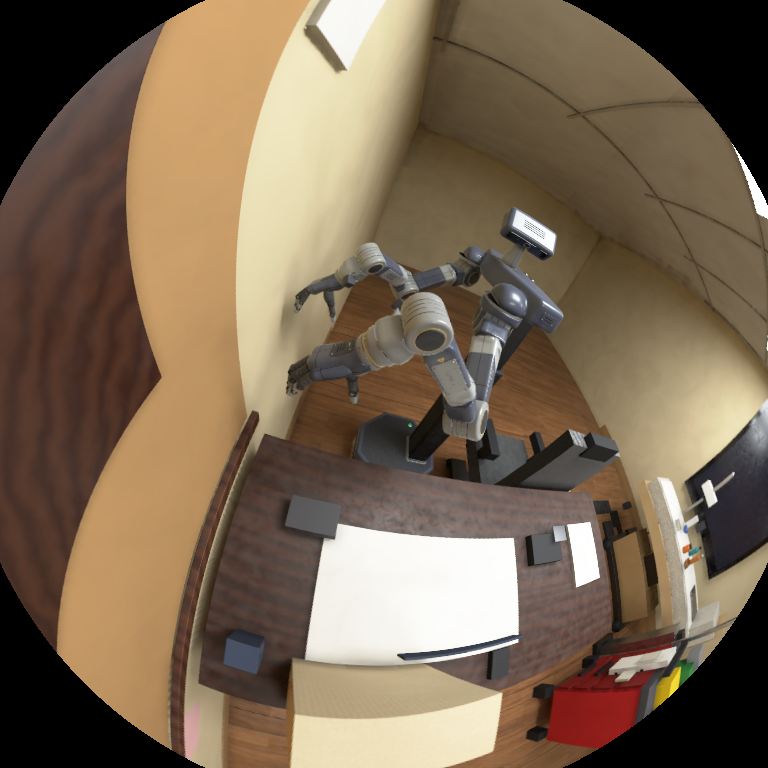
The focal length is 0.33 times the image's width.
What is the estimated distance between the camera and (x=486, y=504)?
80.0 centimetres

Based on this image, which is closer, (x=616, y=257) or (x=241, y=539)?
(x=241, y=539)

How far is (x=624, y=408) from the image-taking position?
273.9 centimetres

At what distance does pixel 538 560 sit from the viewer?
0.641 m

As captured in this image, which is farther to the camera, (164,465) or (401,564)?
(401,564)

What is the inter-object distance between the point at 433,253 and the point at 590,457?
4.740 metres

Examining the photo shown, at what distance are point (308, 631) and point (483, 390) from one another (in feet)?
2.387

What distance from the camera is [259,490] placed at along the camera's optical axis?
60.8cm

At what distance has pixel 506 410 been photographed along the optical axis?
8.407ft

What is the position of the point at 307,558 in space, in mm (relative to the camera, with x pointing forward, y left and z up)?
(528, 196, -447)

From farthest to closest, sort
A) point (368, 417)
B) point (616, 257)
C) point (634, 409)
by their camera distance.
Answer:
point (616, 257) → point (634, 409) → point (368, 417)

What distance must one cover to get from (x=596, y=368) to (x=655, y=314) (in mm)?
1542

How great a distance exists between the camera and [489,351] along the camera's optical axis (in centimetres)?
58.2

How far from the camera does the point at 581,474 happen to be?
0.888m

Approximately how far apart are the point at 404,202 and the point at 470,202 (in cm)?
123.3

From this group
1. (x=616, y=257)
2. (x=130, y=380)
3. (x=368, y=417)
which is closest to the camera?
(x=130, y=380)

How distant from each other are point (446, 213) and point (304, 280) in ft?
14.431

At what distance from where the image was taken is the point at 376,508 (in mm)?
688

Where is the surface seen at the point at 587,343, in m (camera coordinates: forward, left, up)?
(3.809, -3.945, 0.785)

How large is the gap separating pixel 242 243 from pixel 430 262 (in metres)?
4.986

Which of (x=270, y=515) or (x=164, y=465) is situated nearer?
(x=164, y=465)

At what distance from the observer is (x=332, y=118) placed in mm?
378

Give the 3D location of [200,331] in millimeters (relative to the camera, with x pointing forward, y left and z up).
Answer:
(284, 253, 73)
